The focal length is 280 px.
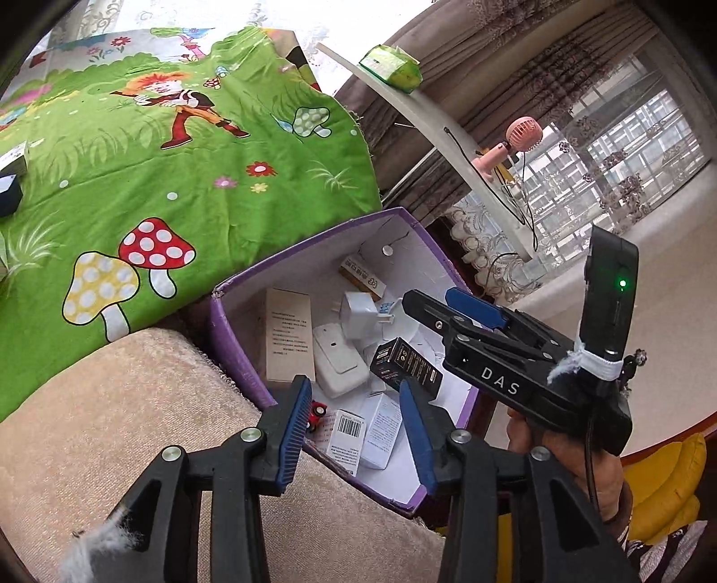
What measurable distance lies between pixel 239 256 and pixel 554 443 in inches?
9.85

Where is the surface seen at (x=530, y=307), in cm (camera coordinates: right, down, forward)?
(100.7, -1.9, 135.2)

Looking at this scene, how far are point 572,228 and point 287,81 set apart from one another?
1.756m

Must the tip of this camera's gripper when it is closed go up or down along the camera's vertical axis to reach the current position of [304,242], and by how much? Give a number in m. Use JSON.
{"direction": "up", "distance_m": 0.095}

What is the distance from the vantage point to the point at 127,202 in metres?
0.158

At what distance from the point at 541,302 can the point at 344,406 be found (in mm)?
1439

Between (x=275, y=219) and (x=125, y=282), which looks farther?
(x=275, y=219)

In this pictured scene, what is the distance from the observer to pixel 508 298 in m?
1.553

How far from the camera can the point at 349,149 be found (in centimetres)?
33.4

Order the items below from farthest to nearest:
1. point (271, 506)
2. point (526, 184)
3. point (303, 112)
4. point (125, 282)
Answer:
point (526, 184) > point (303, 112) > point (125, 282) > point (271, 506)

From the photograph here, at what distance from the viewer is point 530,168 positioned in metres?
1.274

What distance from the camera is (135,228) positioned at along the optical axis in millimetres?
157

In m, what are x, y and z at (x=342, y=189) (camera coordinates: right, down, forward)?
(-0.014, -0.146, 0.313)

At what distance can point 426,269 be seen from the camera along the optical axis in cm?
40.6

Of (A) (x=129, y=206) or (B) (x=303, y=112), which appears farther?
(B) (x=303, y=112)

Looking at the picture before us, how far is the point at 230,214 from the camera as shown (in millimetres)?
214

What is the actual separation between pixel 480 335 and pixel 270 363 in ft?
0.585

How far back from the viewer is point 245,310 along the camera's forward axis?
26.9cm

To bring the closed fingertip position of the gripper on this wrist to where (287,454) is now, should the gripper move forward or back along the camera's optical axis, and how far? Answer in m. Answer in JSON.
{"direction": "back", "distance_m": 0.059}

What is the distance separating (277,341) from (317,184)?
0.584 ft

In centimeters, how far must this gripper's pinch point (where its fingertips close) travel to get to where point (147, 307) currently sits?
14.4

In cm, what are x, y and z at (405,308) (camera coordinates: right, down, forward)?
(3.7, -0.1, 19.5)

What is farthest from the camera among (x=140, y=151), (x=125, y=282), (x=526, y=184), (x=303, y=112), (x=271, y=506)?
(x=526, y=184)

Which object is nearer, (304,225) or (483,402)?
(304,225)

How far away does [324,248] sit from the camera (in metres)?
0.299

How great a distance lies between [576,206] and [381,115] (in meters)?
1.294

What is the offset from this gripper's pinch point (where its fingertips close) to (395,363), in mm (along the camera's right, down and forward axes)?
(45, 23, 166)
